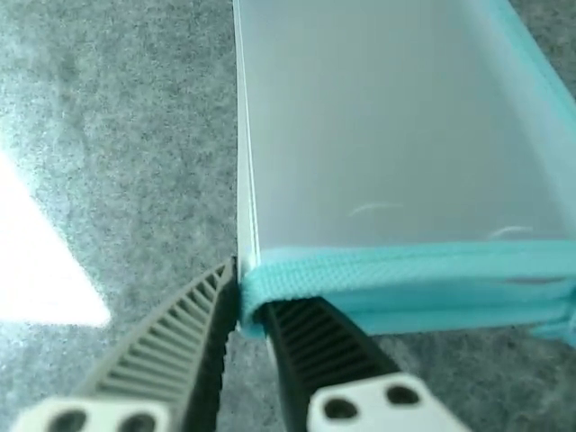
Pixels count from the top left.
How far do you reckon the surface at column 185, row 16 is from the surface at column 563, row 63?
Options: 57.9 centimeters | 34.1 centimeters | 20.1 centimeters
20.1 centimeters
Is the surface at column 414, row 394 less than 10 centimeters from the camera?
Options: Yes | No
Yes
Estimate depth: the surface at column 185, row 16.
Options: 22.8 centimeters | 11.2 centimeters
22.8 centimeters
